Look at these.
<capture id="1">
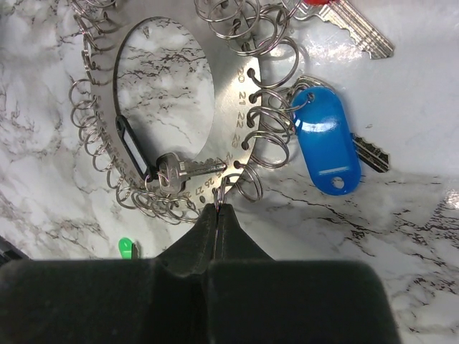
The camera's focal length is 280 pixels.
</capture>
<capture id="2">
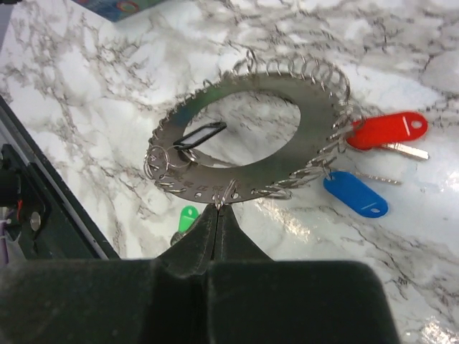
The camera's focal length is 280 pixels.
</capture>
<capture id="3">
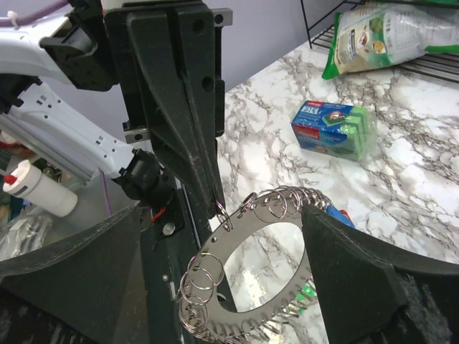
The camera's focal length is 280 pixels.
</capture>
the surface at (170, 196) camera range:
629 millimeters
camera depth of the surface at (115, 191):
763 millimeters
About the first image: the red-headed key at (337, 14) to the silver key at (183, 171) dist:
111 millimeters
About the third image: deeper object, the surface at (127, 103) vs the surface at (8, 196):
the surface at (8, 196)
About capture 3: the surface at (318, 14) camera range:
760 millimeters
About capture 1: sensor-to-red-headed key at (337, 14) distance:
109 millimeters
